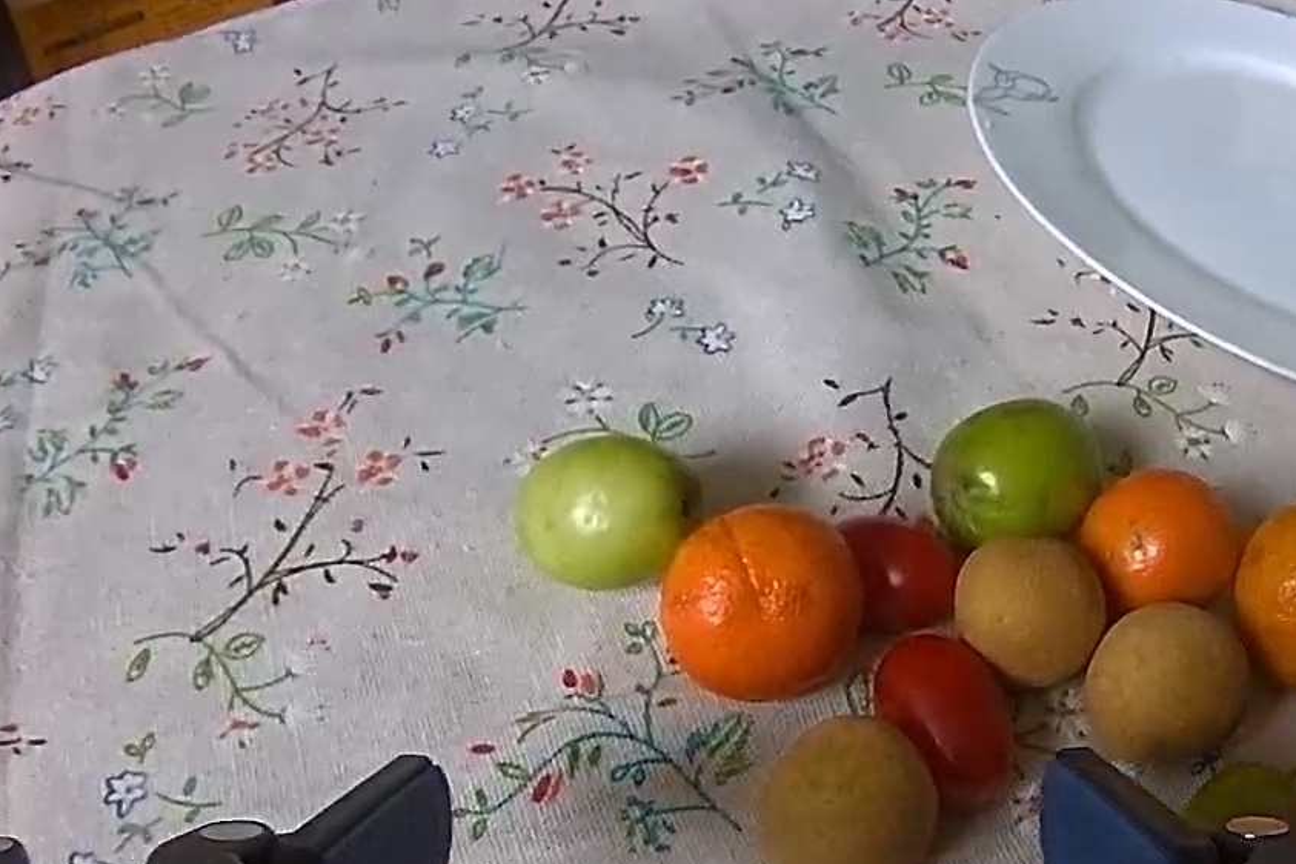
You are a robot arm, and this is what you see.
(1) Which way must the camera pan, left or right, for the brown fruit at (844, 812) to leave the frame without ever passing the middle?
Solution: left
(2) Relative to the brown fruit at (844, 812), is steering to the right a move toward or away from it?
Solution: toward
